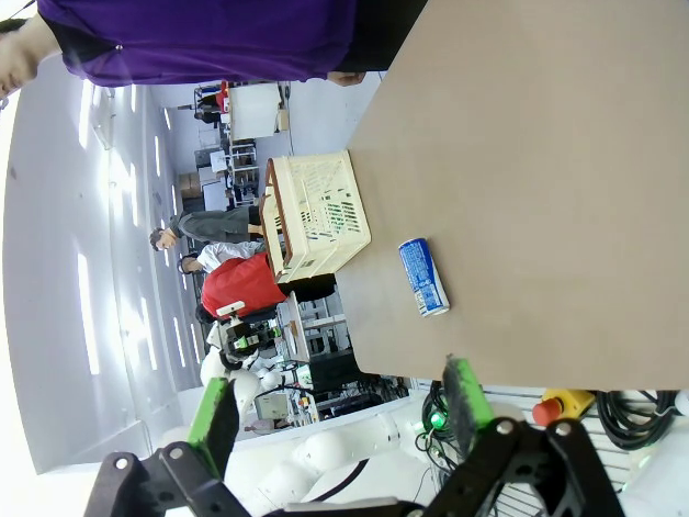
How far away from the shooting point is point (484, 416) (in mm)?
108

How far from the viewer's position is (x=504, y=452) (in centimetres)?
9.0

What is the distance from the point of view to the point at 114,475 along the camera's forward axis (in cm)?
8.4

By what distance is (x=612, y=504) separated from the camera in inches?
2.54

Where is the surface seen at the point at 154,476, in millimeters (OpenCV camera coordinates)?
(-54, 62, 93)

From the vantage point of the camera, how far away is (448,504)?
0.077 meters

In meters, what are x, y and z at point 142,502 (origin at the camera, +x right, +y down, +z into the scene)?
(-0.058, 0.069, 0.088)

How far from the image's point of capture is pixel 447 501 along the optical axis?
0.078 m

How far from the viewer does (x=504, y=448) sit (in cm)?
9.2

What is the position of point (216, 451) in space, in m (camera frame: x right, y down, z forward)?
(-0.042, 0.063, 0.116)

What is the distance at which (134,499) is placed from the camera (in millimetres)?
85

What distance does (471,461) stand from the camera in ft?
0.291
